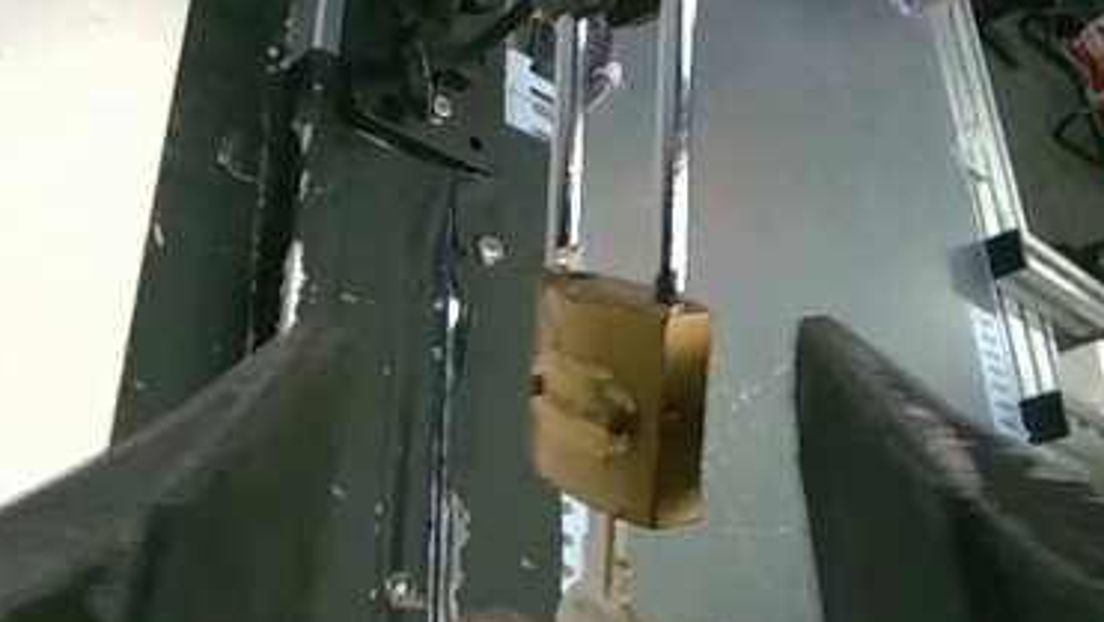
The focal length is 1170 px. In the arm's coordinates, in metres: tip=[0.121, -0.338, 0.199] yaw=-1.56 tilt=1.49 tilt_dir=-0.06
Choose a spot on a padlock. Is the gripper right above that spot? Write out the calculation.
Padlock: pixel (623, 403)
Where the gripper would land: (565, 332)
Gap right in the image ~ -0.003 m
Gap up in the image ~ -0.015 m
Image right, in the arm's axes = (cos(yaw), sin(yaw)) = (cos(-1.56), sin(-1.56)) = (0.011, -1.000)
Image up, in the arm's axes = (-sin(yaw), cos(yaw)) = (1.000, 0.011)
Move = gap right * image right + gap up * image up = -0.003 * (0.011, -1.000) + (-0.015) * (1.000, 0.011) = (-0.015, 0.003) m
Goal = tip + move = (0.121, -0.338) + (-0.015, 0.003) = (0.106, -0.335) m
Distance to move = sqrt((-0.015)**2 + 0.003**2) = 0.015 m
Lined up (within 0.02 m)? 0.015 < 0.02, so yes
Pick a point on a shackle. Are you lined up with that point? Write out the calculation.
Shackle: pixel (671, 66)
Where the gripper would land: (565, 332)
Gap right in the image ~ -0.012 m (as if seen from straight overhead; perspective puts the point's pixel right of the landing spot)
Gap up in the image ~ 0.018 m
Image right, in the arm's axes = (cos(yaw), sin(yaw)) = (cos(-1.56), sin(-1.56)) = (0.011, -1.000)
Image up, in the arm's axes = (-sin(yaw), cos(yaw)) = (1.000, 0.011)
Move = gap right * image right + gap up * image up = -0.012 * (0.011, -1.000) + 0.018 * (1.000, 0.011) = (0.018, 0.012) m
Goal = tip + move = (0.121, -0.338) + (0.018, 0.012) = (0.139, -0.326) m
Distance to move = sqrt(0.018**2 + 0.012**2) = 0.022 m
Lined up (within 0.02 m)? 0.022 >= 0.02, so no
